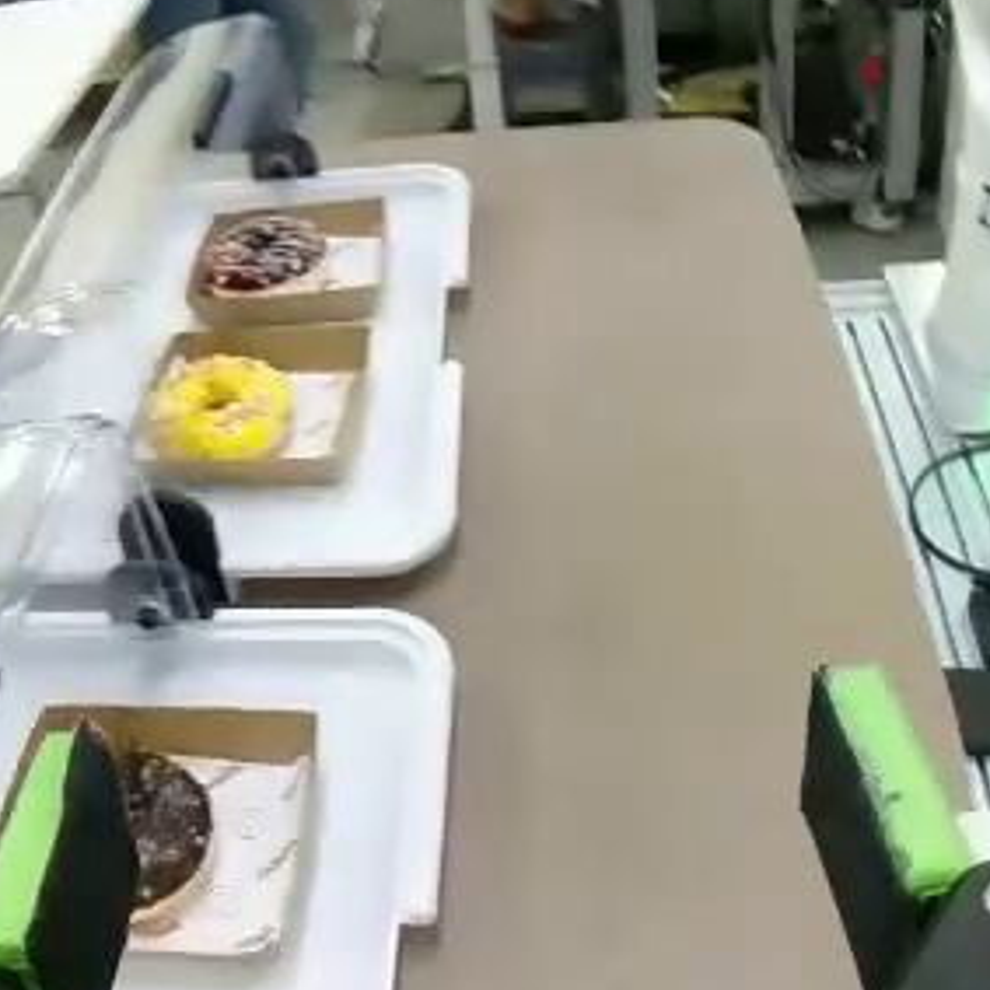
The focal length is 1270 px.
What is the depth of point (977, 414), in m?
0.928
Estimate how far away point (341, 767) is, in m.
0.582
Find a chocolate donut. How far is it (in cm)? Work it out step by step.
Position in the image: (271, 250)
Opposite edges: (204, 273), (320, 234)
Size in the image = sqrt((320 - 204)**2 + (273 - 234)**2) = 122 px
Actual size ~ 9.1 cm
Distance from the camera = focal length * actual size / size in the image = 1270 * 9.1 / 122 = 94.7 cm
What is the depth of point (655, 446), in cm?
75.1
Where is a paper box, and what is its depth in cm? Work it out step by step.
Position in the image: (341, 292)
Opposite edges: (189, 268), (384, 259)
Size in the image = sqrt((384 - 189)**2 + (268 - 259)**2) = 195 px
Actual size ~ 14.5 cm
Distance from the camera = focal length * actual size / size in the image = 1270 * 14.5 / 195 = 94.4 cm
